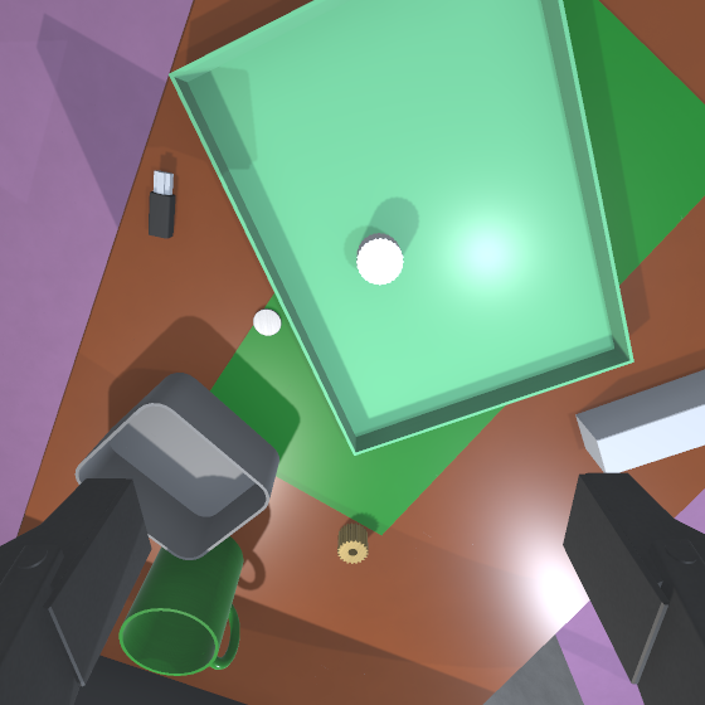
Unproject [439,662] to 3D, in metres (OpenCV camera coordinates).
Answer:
(0.103, 0.366, 0.556)

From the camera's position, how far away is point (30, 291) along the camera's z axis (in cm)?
109.3

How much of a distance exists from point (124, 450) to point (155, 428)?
41 millimetres

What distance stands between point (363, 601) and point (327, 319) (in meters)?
0.330

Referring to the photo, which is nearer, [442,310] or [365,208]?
[365,208]

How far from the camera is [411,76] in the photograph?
0.319 metres

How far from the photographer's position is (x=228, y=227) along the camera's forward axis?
1.194ft

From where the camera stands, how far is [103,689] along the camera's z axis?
1.746 feet

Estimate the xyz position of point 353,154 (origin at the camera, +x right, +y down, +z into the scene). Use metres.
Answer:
(0.000, -0.142, 0.338)

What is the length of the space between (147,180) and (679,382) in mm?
462

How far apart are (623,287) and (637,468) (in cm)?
18.3

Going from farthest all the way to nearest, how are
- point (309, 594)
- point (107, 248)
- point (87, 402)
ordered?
point (107, 248)
point (309, 594)
point (87, 402)

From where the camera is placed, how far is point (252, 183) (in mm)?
347

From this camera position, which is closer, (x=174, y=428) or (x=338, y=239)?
(x=338, y=239)

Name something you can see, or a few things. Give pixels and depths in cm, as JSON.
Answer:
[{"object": "plug", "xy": [161, 205], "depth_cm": 34.5}, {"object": "cap", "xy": [379, 258], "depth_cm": 34.2}, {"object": "tray", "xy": [431, 174], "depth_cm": 34.3}, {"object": "coin", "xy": [267, 321], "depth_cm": 39.0}, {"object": "mug", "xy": [191, 597], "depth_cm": 40.7}, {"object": "block", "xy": [646, 424], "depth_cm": 37.8}]

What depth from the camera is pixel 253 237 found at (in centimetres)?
34.3

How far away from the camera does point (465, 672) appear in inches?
22.14

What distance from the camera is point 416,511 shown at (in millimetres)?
469
